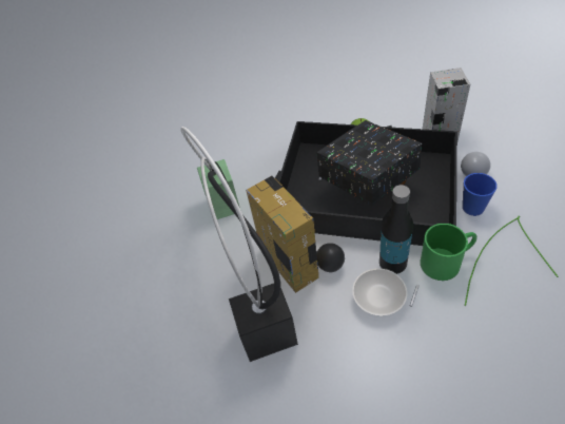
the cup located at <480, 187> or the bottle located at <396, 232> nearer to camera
The bottle
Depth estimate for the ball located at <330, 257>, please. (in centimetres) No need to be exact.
101 centimetres
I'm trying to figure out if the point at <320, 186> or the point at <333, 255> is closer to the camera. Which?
The point at <333, 255>
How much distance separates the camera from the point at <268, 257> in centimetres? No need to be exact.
84 centimetres
